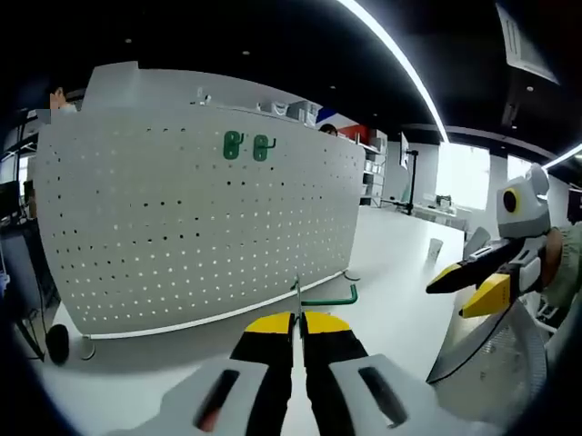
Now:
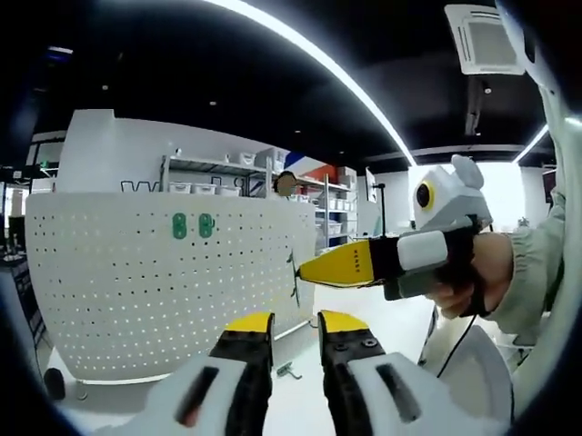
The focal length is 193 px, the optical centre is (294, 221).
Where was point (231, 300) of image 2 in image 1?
[276, 236]
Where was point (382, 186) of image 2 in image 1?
[415, 153]
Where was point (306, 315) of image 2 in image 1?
[342, 266]
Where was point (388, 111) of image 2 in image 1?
[428, 82]
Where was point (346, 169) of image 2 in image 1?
[377, 132]
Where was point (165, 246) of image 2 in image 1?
[212, 167]
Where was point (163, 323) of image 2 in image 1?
[195, 260]
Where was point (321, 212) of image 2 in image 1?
hidden
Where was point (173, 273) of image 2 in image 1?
[216, 200]
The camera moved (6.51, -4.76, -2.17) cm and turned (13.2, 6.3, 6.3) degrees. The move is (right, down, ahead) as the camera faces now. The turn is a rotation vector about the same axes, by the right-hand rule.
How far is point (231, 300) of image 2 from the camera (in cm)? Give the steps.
In image 1: (276, 236)
Lens distortion: too large to triangulate
Depth by eye ≈ 36.1 cm
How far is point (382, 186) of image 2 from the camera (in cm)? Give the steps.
In image 1: (415, 153)
Lens distortion: too large to triangulate
Depth by eye ≈ 210.2 cm
